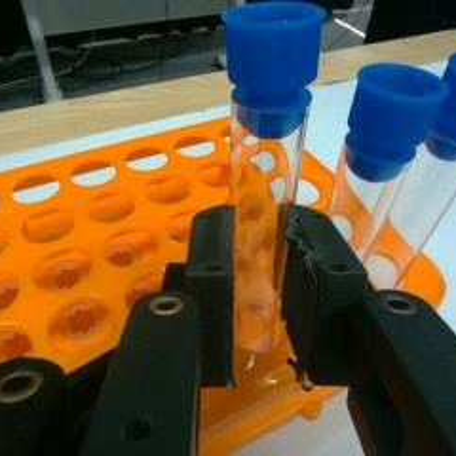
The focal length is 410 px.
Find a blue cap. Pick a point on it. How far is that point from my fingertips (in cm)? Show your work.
Where the fingertips would meet: pixel (253, 255), depth ≈ 11.4 cm
Blue cap: pixel (401, 92), depth ≈ 7.6 cm
Ahead = object depth − fingertip depth = 7.6 − 11.4 = -3.8 cm
Right of the fingertips ≈ 2.4 cm
Down from the fingertips ≈ -3.3 cm
Total distance = √(ahead² + right² + down²) = √((-3.8)² + 2.4² + (-3.3)²) = 5.6 cm
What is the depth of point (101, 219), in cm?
15.0
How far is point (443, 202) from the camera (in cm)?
10.6
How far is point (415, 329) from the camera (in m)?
0.065
